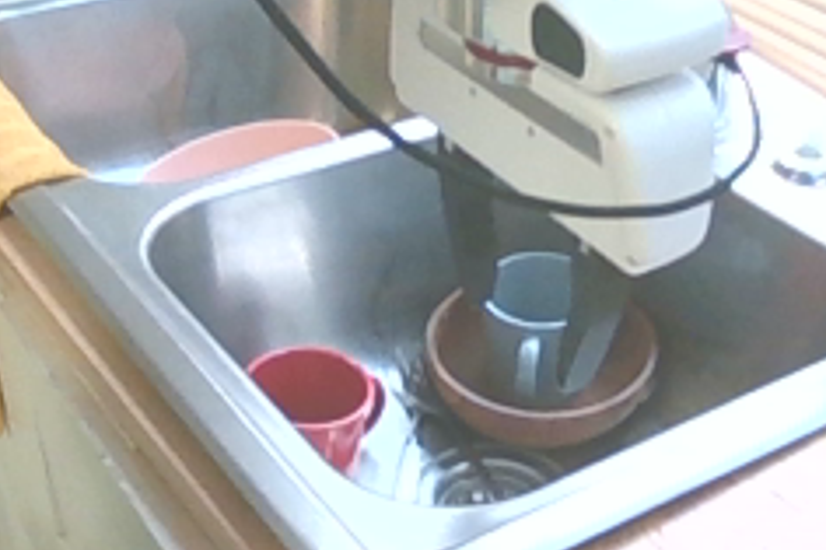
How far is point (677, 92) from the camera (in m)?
0.53
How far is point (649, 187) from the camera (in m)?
0.53
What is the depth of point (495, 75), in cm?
60.3
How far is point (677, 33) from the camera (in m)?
0.52
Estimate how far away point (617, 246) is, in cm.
56.0
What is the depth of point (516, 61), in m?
0.57
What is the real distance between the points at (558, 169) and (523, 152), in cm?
2.6
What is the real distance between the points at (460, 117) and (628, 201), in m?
0.13
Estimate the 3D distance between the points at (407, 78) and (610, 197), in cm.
16.0
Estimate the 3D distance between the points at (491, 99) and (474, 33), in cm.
5.4
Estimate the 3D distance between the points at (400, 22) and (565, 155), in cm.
13.3
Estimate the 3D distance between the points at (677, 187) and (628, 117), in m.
0.04
